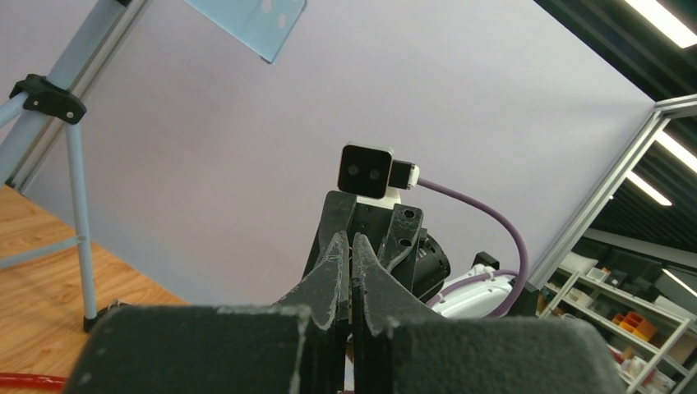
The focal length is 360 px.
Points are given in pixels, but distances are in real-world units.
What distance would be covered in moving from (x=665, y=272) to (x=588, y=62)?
4.400 m

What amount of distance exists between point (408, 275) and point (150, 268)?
0.702 m

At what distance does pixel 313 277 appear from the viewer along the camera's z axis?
97 mm

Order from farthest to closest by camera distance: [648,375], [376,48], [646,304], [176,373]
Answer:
1. [646,304]
2. [648,375]
3. [376,48]
4. [176,373]

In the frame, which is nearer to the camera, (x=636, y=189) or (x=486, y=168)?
(x=486, y=168)

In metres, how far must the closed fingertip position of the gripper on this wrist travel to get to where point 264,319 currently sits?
0.116

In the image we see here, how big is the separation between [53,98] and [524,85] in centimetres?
79.1

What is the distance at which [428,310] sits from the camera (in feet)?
0.244

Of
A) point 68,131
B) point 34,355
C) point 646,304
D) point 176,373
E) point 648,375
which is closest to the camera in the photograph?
point 176,373

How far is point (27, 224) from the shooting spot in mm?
610

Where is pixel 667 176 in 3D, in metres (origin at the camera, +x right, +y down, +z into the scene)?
(2.982, -0.233, 3.349)

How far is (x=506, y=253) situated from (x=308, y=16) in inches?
25.91

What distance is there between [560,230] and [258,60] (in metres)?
0.746

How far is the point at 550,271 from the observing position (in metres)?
0.775

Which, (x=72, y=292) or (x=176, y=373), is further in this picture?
(x=72, y=292)

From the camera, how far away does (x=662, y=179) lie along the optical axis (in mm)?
3417

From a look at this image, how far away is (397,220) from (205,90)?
2.071 feet

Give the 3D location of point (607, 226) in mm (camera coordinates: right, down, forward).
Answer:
(3178, 333, 4424)

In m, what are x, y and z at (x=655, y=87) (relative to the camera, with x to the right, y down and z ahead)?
(1.722, -0.649, 2.013)

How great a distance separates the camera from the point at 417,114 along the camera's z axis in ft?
2.462

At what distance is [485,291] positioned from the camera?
1.448ft

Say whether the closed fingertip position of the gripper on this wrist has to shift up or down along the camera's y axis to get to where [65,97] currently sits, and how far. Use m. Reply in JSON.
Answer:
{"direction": "up", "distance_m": 0.125}

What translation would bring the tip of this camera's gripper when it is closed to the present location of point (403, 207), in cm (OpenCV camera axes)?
(3.7, -1.2, 11.2)

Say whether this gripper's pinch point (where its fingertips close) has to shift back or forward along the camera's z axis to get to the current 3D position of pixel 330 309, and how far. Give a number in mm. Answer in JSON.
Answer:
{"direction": "back", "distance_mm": 75}

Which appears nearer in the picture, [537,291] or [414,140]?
[537,291]

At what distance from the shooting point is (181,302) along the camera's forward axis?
700 millimetres

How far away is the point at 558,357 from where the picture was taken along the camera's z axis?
32 mm
